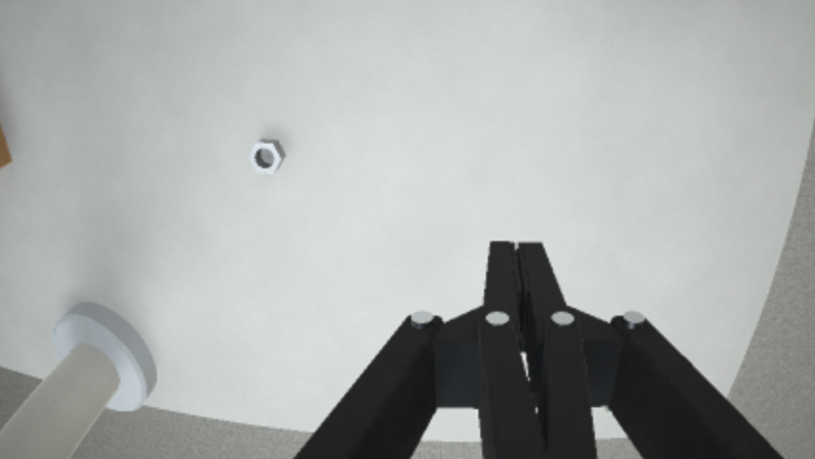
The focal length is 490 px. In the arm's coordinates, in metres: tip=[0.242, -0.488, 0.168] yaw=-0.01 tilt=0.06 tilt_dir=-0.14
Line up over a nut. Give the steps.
Nut: at (261, 163)
Where the gripper would land: (489, 166)
Error right in the picture ≈ -0.118 m
Error up in the picture ≈ 0.006 m
Picture right, in the arm's axes = (cos(yaw), sin(yaw)) = (cos(-0.01), sin(-0.01)) = (1.000, -0.010)
Picture up, in the arm's axes = (-sin(yaw), cos(yaw)) = (0.010, 1.000)
Move = error right * picture right + error up * picture up = -0.118 * (1.000, -0.010) + 0.006 * (0.010, 1.000) = (-0.118, 0.007) m
New position = tip + move = (0.242, -0.488) + (-0.118, 0.007) = (0.124, -0.481) m
Distance to move = sqrt((-0.118)^2 + 0.007^2) = 0.118 m
Lined up already (within 0.02 m)? 0.118 >= 0.02, so no
